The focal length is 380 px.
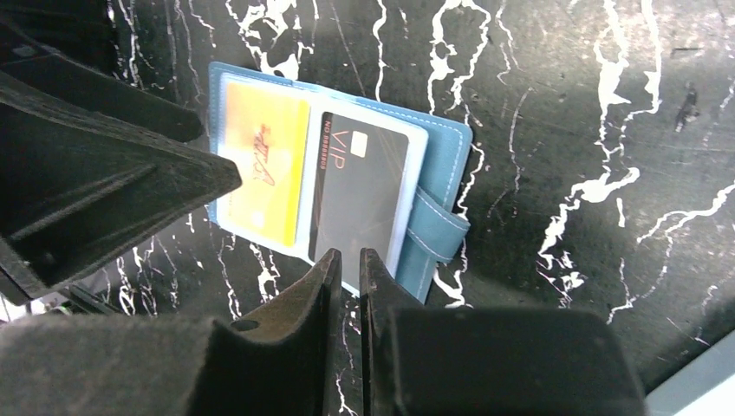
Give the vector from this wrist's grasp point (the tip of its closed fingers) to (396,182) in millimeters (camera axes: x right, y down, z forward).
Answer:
(21, -31, 22)

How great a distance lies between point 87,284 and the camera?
43.4 cm

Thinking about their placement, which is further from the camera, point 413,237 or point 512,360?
point 413,237

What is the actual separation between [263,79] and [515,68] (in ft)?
0.425

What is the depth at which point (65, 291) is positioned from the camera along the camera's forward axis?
476 mm

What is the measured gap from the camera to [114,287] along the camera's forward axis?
1.296 feet

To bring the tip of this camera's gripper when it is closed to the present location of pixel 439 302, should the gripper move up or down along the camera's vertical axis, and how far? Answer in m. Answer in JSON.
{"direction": "down", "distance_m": 0.029}

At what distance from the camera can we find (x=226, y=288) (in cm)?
28.9

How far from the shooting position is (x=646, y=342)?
0.492 feet

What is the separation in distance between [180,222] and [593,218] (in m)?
0.282

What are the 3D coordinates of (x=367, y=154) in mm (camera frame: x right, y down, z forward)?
(0, -27, 177)

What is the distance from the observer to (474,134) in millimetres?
164

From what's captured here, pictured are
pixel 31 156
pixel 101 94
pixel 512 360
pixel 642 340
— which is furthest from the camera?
pixel 101 94

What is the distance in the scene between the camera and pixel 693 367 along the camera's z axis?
13.8cm

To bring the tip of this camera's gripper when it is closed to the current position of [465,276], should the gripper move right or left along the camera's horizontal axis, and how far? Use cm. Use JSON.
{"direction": "right", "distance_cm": 5.5}

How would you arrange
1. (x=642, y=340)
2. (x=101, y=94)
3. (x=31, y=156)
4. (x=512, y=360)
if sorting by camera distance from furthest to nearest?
(x=101, y=94) → (x=642, y=340) → (x=31, y=156) → (x=512, y=360)

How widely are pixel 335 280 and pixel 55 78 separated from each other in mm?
166

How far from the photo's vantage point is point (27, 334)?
33mm

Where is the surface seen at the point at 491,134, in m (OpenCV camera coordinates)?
(0.053, -0.033, 0.160)

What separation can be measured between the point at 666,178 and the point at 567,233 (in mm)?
39

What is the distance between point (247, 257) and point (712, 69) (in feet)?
0.846

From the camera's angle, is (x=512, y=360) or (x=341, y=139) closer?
(x=512, y=360)

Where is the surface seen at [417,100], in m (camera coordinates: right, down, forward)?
(0.023, -0.051, 0.173)

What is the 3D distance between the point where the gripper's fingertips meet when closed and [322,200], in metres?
0.059

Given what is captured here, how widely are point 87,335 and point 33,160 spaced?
119 mm

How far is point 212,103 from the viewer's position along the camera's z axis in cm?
22.7

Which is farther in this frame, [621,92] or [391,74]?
[391,74]
